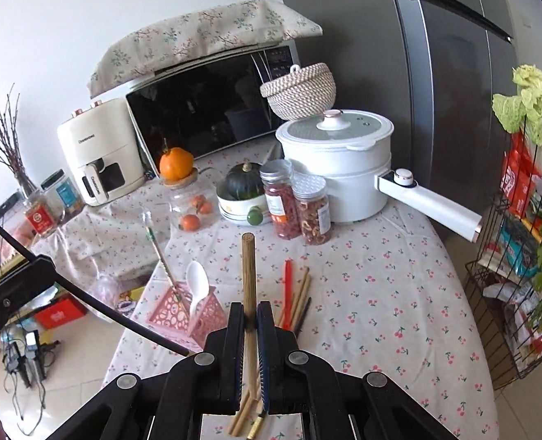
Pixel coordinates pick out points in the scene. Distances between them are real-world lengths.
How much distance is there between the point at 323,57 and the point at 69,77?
89.9cm

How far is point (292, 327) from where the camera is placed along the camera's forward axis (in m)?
0.335

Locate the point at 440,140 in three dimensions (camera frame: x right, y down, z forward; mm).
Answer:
(425, -209, 505)

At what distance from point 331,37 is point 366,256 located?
2.203 feet

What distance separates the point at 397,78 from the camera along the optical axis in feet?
1.654

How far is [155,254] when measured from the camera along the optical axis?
73.2 cm

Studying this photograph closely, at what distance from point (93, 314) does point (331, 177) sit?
105.2cm

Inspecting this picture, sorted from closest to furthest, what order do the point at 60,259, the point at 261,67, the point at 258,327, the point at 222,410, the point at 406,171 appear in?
the point at 222,410 < the point at 258,327 < the point at 406,171 < the point at 261,67 < the point at 60,259

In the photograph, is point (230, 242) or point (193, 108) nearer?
point (230, 242)

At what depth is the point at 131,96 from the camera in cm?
49.3

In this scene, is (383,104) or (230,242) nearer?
(230,242)

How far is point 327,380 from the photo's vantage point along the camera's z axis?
0.211ft

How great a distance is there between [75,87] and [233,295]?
91.5 cm

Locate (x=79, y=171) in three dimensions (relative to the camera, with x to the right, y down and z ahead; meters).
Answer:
(-0.548, -0.158, 0.572)

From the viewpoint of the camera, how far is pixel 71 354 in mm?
667

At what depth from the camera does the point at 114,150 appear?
595 mm

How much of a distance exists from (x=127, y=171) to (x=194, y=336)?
1.885ft

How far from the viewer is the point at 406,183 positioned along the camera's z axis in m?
0.380

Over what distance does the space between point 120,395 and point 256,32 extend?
69.0 centimetres

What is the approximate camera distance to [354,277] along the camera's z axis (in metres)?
0.392

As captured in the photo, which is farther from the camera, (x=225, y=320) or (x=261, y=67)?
(x=261, y=67)

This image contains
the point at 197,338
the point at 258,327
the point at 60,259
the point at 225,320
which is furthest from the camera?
the point at 60,259

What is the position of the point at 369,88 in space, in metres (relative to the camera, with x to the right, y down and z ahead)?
(0.286, -0.381, 0.617)
